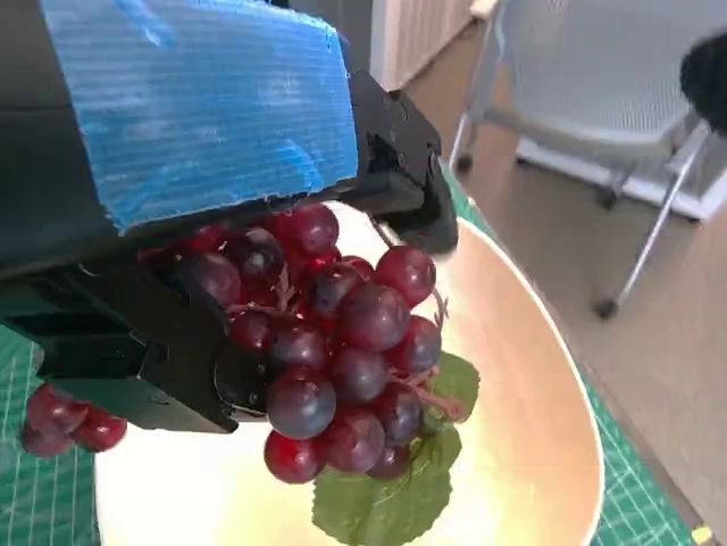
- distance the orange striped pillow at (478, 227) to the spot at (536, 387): can't see any orange striped pillow
- the plate at (534, 421) z distance from camera: 24 cm
